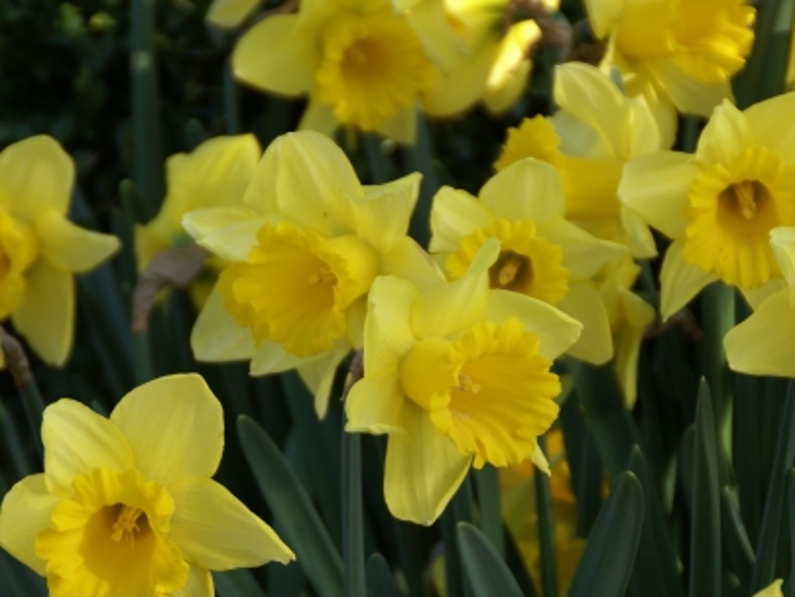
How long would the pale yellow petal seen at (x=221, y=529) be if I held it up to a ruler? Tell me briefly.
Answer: Estimated 4.2 centimetres.
